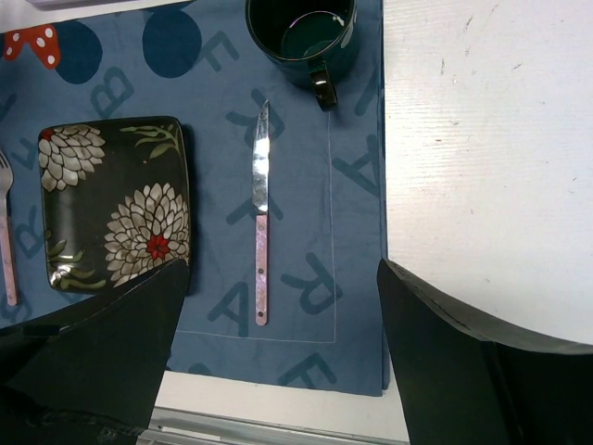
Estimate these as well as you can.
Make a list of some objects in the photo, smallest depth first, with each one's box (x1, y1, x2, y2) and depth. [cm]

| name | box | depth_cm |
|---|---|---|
| dark green mug | [246, 0, 360, 110] | 35.7 |
| knife with pink handle | [252, 100, 271, 325] | 37.9 |
| blue cloth placemat | [0, 0, 385, 396] | 39.1 |
| black floral square plate | [39, 117, 191, 293] | 41.6 |
| knife with pink handle | [0, 151, 19, 306] | 45.6 |

